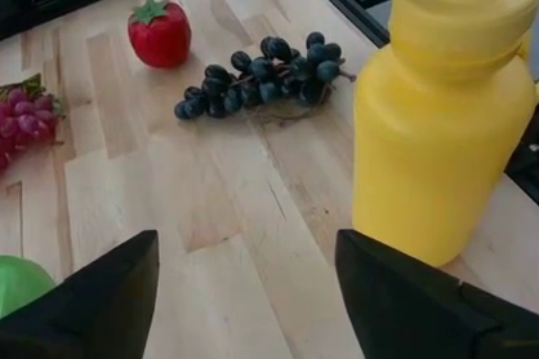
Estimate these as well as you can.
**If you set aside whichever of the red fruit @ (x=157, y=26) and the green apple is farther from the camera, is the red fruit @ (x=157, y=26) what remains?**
No.

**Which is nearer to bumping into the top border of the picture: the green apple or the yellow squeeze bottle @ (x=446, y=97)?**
The yellow squeeze bottle.

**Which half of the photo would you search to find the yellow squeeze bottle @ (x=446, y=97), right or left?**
Right.

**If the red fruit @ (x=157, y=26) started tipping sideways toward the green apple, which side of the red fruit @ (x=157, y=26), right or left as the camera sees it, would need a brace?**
Left.

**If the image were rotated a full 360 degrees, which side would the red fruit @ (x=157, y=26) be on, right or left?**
Left.

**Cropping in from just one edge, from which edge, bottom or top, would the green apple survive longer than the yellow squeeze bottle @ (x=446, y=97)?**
Top.

